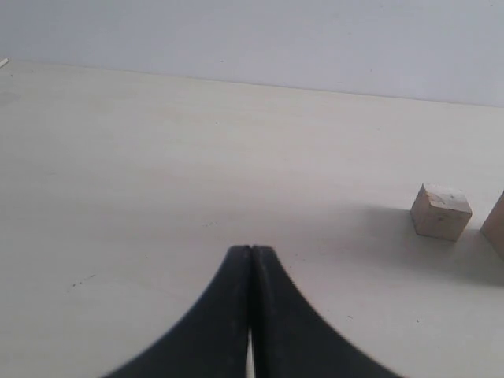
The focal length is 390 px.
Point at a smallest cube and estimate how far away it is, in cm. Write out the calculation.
Pixel: (440, 211)
Edge pixels: (433, 237), (448, 189)
Size in the image = √((448 − 433)² + (237 − 189)²) = 50 px
Physical size ≈ 5.1 cm
Distance from the camera = focal length × physical size ÷ size in the image = 390 × 5.1 ÷ 50 = 39.8 cm
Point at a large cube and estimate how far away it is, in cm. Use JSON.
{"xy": [496, 224], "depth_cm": 39.2}
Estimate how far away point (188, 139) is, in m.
0.503
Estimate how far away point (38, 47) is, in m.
0.641
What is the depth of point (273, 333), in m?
0.072
